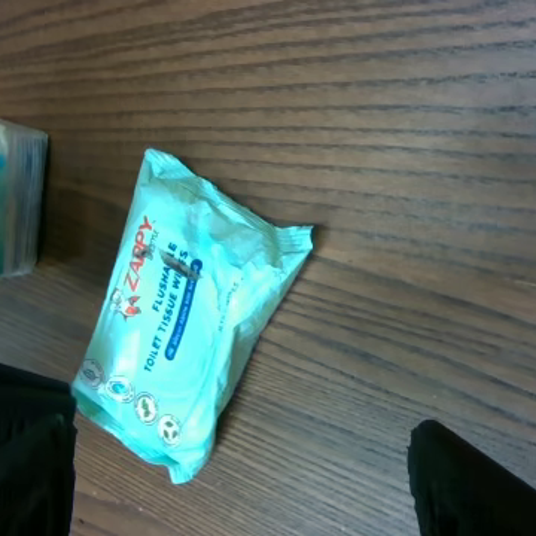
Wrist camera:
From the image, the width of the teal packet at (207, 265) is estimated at 6.7 cm.
